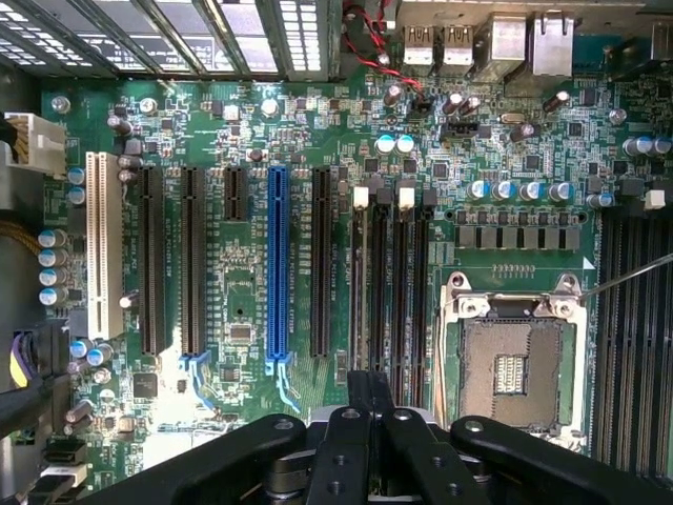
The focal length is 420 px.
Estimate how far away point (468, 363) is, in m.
0.205
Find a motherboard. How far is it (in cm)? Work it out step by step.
Position in the image: (274, 239)
Edges: (45, 285), (598, 270)
Span in pixels = sqrt((598 - 45)^2 + (285 - 270)^2) = 553 px
Physical span: about 26.9 cm
Depth = focal length * physical span / span in pixels = 420 * 26.9 / 553 = 20.4 cm
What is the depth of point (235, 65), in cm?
18.5
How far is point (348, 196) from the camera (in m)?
0.202
